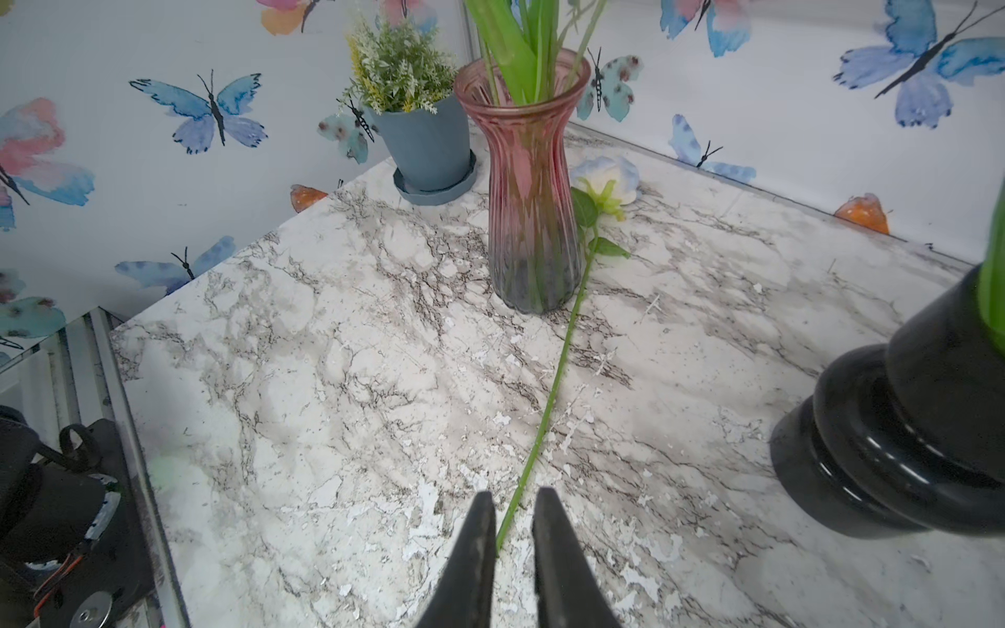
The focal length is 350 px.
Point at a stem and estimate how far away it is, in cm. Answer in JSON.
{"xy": [553, 395], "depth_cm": 33.2}
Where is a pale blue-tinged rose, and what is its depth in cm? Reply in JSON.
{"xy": [605, 177], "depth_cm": 44.0}
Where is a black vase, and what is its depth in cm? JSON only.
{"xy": [888, 452], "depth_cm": 19.3}
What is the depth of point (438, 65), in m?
0.449
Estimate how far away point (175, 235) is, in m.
0.518
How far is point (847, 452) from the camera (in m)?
0.208
